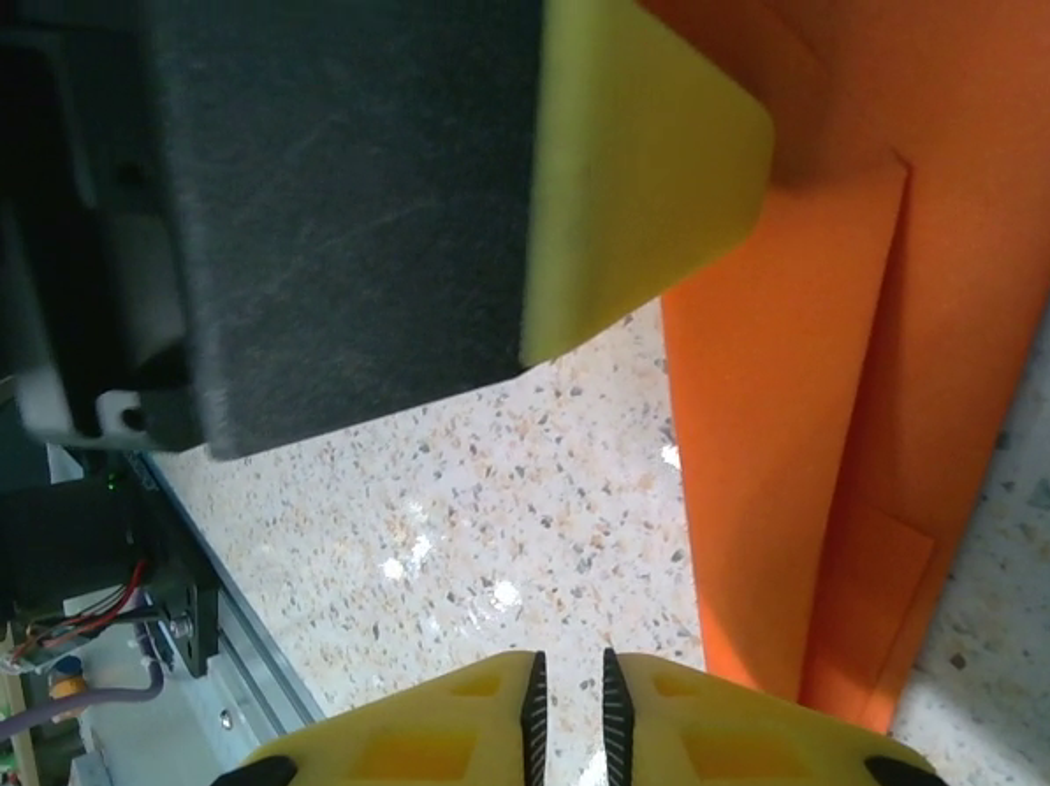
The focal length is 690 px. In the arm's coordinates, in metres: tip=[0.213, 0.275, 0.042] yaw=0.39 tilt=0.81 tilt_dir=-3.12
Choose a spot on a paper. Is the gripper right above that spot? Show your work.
Paper: pixel (827, 405)
Going straight down, the gripper lands at: (714, 604)
Error right in the picture: about 0.018 m
Error up in the picture: about 0.036 m
Picture right, in the arm's axes = (cos(yaw), sin(yaw)) = (cos(0.39), sin(0.39)) = (0.925, 0.380)
Picture up, in the arm's axes = (-sin(yaw), cos(yaw)) = (-0.380, 0.925)
Move = error right * picture right + error up * picture up = 0.018 * (0.925, 0.380) + 0.036 * (-0.380, 0.925) = (0.003, 0.040) m
Goal = tip + move = (0.213, 0.275) + (0.003, 0.040) = (0.216, 0.315) m
Length of the move = sqrt(0.003^2 + 0.040^2) = 0.040 m
Lined up (within 0.02 m)? 0.040 >= 0.02, so no
